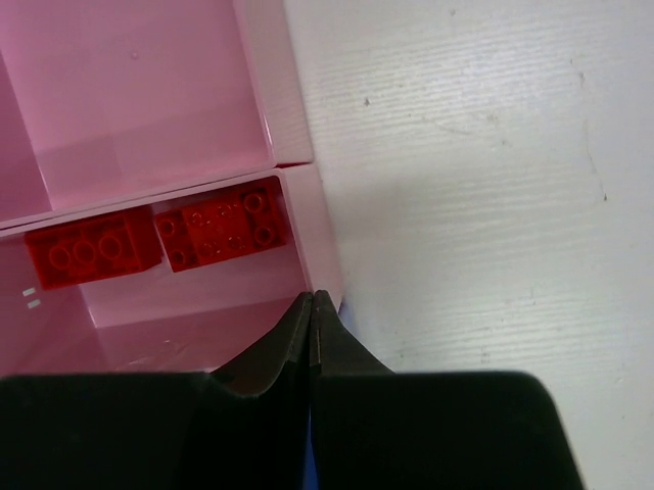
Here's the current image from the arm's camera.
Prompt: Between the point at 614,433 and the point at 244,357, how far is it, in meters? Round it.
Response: I get 0.23 meters.

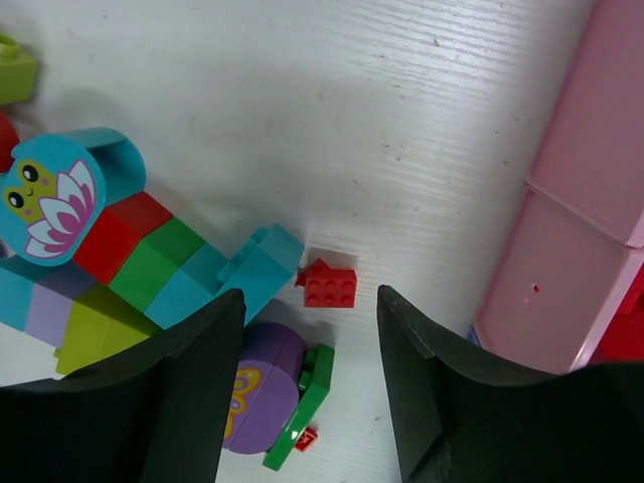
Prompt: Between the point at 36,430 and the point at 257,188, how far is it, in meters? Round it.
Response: I get 0.14 meters.

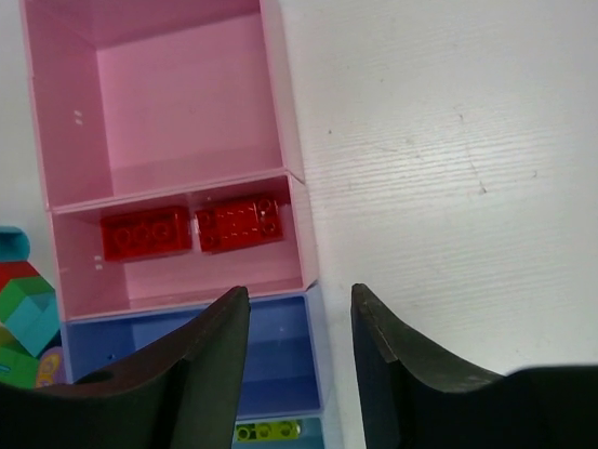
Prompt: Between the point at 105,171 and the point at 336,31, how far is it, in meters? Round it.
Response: I get 0.22 meters.

